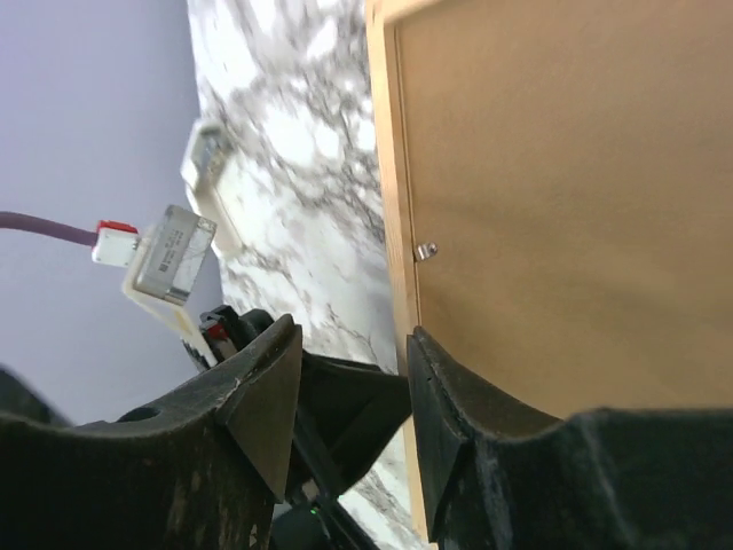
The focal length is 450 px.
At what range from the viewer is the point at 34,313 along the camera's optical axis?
502 millimetres

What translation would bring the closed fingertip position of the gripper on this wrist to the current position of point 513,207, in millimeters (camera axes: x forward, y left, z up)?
(56, -71, 52)

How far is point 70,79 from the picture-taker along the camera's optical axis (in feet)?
1.489

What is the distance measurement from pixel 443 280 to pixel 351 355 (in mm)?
143

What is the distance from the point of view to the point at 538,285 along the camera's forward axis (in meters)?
0.204

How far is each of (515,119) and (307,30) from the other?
7.22 inches

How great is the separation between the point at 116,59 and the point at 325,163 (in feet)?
1.034

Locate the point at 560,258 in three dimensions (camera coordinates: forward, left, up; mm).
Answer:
(193, -82, 9)

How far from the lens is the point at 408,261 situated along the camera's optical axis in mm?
258

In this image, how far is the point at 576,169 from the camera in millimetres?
179

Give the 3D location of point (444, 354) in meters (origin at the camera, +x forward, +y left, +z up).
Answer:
(0.116, -0.019, -0.020)

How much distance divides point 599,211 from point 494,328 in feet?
0.260

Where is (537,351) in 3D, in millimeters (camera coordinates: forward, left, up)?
(212, -79, -34)

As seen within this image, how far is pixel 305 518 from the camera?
1.538 ft

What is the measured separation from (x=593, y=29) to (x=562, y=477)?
7.00 inches

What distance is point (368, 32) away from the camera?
0.250 metres

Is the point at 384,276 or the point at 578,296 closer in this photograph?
the point at 578,296

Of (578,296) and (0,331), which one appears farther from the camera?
(0,331)

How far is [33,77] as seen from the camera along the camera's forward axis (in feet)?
1.431

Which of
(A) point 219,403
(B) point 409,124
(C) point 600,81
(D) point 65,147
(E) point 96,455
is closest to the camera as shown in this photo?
(E) point 96,455

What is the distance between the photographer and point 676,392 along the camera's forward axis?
6.61 inches

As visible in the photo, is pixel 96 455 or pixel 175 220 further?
pixel 175 220

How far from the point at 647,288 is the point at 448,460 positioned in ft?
0.426

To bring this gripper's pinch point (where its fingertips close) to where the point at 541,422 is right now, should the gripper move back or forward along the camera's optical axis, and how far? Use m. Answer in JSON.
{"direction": "back", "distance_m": 0.078}

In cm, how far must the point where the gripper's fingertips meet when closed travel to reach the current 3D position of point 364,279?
17.6

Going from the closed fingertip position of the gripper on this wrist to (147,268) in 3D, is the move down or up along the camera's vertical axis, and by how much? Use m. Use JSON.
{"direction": "up", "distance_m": 0.024}

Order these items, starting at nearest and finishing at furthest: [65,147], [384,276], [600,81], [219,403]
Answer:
1. [219,403]
2. [600,81]
3. [384,276]
4. [65,147]
